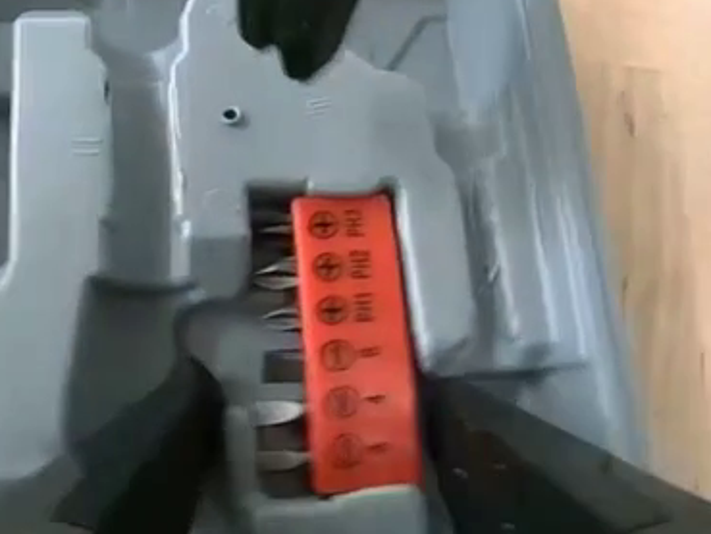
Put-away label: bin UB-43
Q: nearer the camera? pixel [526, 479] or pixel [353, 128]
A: Pixel [526, 479] is nearer the lens.
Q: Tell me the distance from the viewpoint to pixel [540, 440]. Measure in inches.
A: The depth is 3.2 inches.
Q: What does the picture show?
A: It shows a close view from above of a red holder of screwdriver bits sitting in a moulded grey plastic case.
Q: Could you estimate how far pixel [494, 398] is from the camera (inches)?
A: 3.7 inches.
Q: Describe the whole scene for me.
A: A grey moulded plastic case or tray lies on a light wooden surface. A red holder with a row of metal screwdriver bits sits in a recess in it. Dark, blurry shapes reach in from the lower left and lower right, and another dark shape is at the top.
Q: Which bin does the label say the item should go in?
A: UB-43
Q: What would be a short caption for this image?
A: Red screwdriver bit holder in a grey case
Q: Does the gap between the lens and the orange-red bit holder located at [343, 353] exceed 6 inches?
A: No
